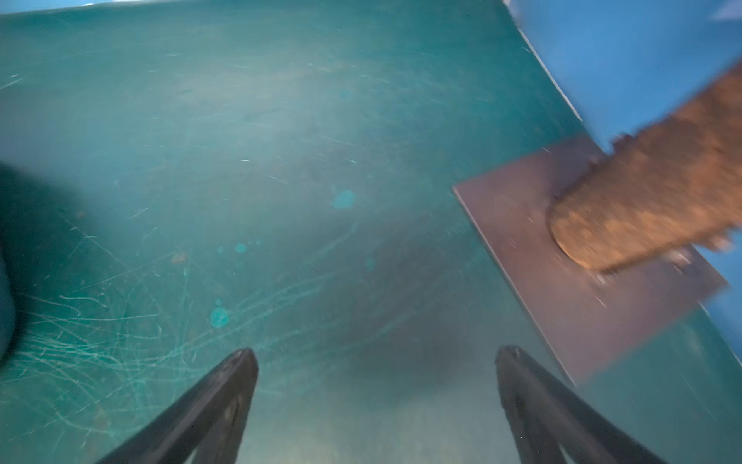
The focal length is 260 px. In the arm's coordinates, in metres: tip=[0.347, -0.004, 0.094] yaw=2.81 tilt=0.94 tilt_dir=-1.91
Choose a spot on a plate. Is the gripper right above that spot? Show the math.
Plate: at (582, 306)
Going straight down, the gripper lands at: (375, 374)
Offset right in the image ≈ 0.151 m
Offset up in the image ≈ 0.043 m
Image right, in the arm's axes = (cos(yaw), sin(yaw)) = (cos(2.81), sin(2.81)) = (-0.946, 0.326)
Image up, in the arm's axes = (-sin(yaw), cos(yaw)) = (-0.326, -0.946)
Move = offset right · image right + offset up · image up = 0.151 · (-0.946, 0.326) + 0.043 · (-0.326, -0.946) = (-0.157, 0.009) m
Goal = tip + move = (0.347, -0.004) + (-0.157, 0.009) = (0.190, 0.005) m
Distance to move = √((-0.157)² + 0.009²) = 0.157 m
Lined up (within 0.02 m)? 0.157 ≥ 0.02, so no
